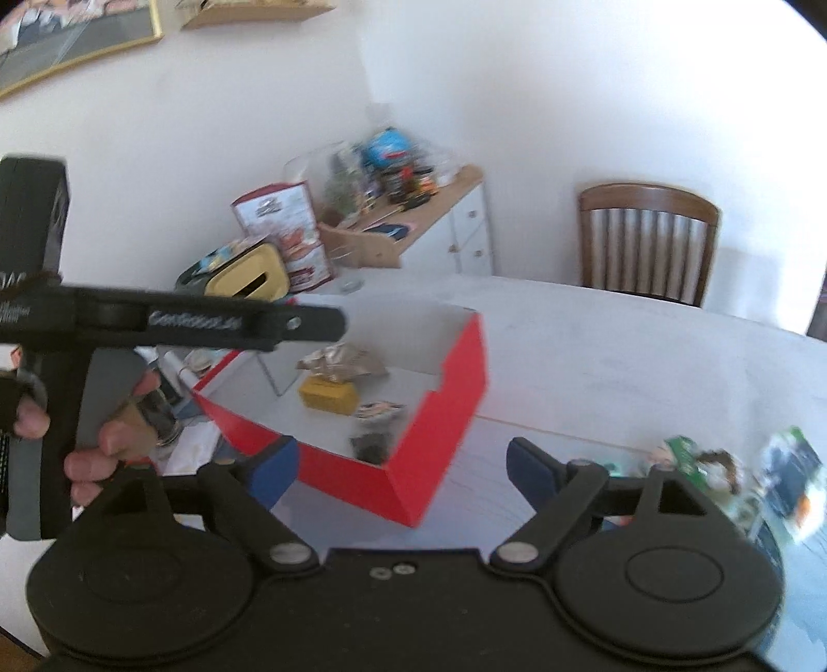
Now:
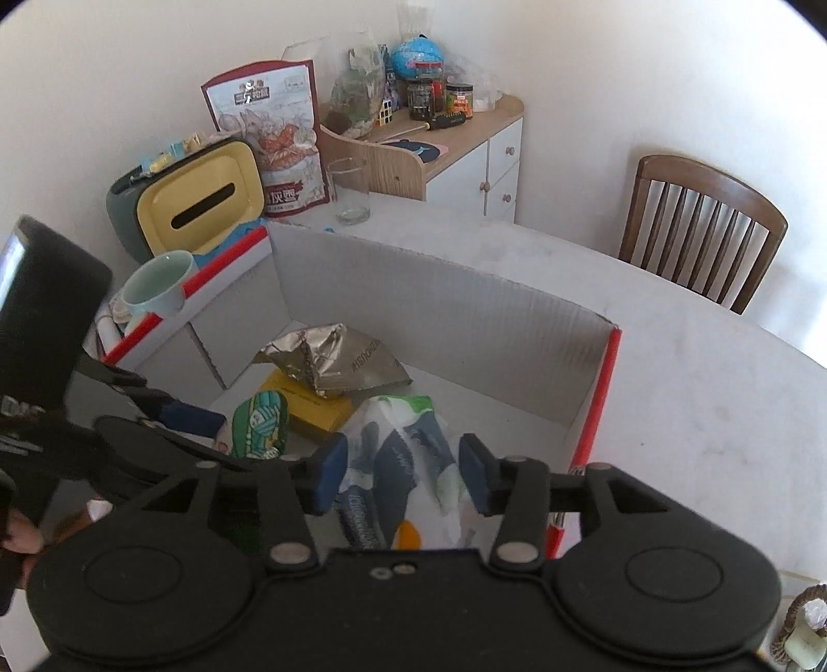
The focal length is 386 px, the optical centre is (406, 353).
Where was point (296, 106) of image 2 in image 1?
[301, 214]
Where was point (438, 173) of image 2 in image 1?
[409, 245]
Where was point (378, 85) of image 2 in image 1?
[359, 180]
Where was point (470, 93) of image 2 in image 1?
[432, 173]
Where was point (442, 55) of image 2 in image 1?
[407, 142]
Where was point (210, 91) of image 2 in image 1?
[238, 207]
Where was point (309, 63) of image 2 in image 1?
[304, 183]
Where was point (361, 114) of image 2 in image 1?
[349, 207]
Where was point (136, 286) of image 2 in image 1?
hidden
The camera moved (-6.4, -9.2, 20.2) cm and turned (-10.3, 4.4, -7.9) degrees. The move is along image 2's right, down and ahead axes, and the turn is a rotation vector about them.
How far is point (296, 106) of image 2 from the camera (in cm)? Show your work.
Same point in image 1: (301, 214)
Lens distortion: too large to triangulate
Estimated depth ≈ 41.2 cm
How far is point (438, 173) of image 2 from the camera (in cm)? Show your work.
Same point in image 1: (409, 245)
Lens distortion: too large to triangulate
Estimated depth ≈ 55.8 cm
